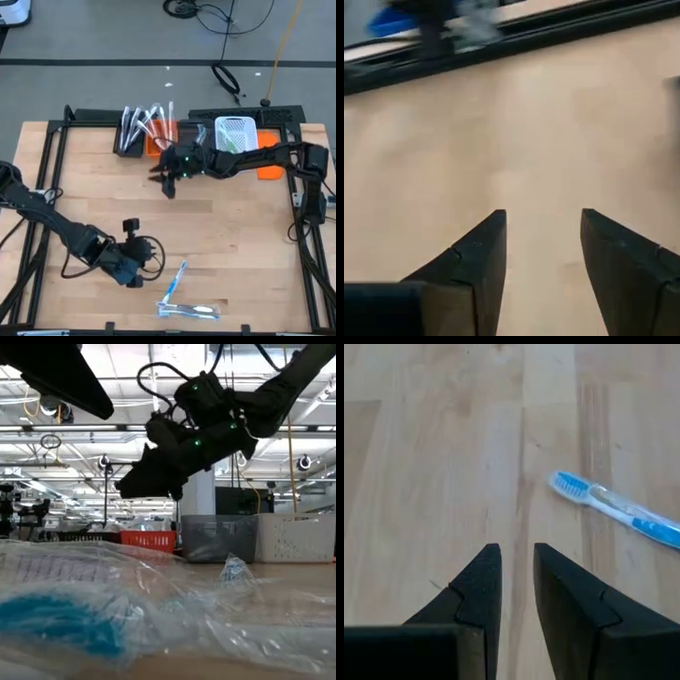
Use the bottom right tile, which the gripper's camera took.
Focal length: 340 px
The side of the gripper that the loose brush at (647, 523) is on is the right.
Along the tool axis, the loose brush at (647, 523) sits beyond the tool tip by 116 millimeters.
